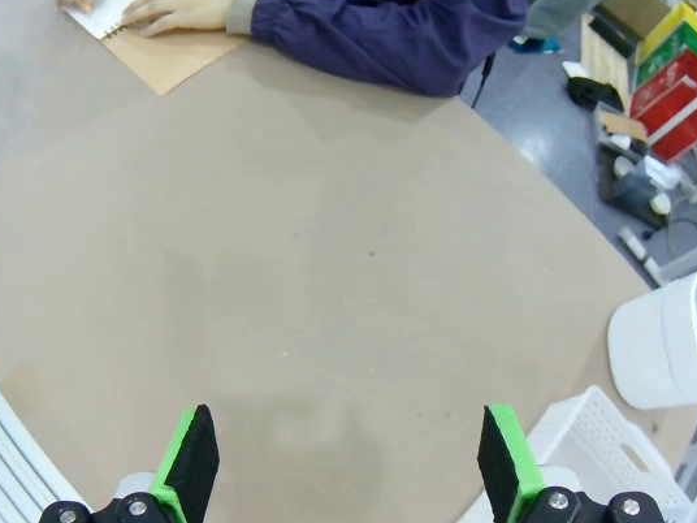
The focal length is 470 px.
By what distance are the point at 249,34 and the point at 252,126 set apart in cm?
13.0

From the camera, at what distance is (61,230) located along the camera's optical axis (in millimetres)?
412

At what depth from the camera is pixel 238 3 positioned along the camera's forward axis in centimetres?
48.4

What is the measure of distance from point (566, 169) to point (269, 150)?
155.9 cm

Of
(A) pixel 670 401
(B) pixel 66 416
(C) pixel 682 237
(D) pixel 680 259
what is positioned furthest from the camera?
(C) pixel 682 237

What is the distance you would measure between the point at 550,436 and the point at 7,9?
2.870 feet

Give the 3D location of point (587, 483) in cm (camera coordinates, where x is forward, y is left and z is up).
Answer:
(41.6, -25.3, -23.2)

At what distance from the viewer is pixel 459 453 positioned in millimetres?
411

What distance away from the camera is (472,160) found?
0.524 m

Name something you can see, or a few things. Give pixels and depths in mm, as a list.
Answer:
- notebook (182, 53): 505 mm

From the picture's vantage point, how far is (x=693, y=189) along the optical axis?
1811 mm

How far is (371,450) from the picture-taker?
39.9 centimetres

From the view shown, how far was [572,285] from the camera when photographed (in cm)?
49.5

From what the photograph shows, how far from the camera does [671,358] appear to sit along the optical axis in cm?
37.4

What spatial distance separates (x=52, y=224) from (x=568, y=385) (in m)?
0.562

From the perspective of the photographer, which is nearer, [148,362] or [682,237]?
[148,362]

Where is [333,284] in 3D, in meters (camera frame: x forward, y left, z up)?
(0.444, 0.014, -0.021)

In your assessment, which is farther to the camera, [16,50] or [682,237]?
[682,237]
